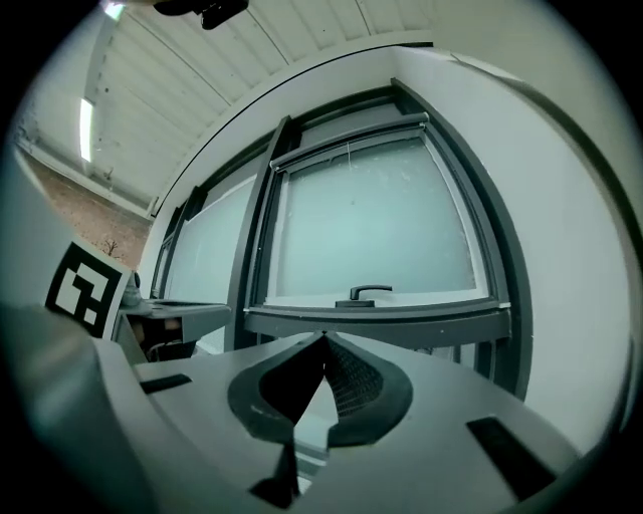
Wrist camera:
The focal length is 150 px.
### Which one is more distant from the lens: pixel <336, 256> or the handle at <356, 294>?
pixel <336, 256>

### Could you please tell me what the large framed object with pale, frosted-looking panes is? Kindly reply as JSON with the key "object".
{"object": "window"}

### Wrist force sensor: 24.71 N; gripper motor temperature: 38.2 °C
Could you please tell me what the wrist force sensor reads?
The wrist force sensor reads 24.71 N.

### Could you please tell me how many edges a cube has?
Twelve edges

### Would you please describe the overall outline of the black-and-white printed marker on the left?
The marker has a roughly square outline.

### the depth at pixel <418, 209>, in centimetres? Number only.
46.6

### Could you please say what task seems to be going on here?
The gripper seems to be approaching a window, perhaps to open or close it.

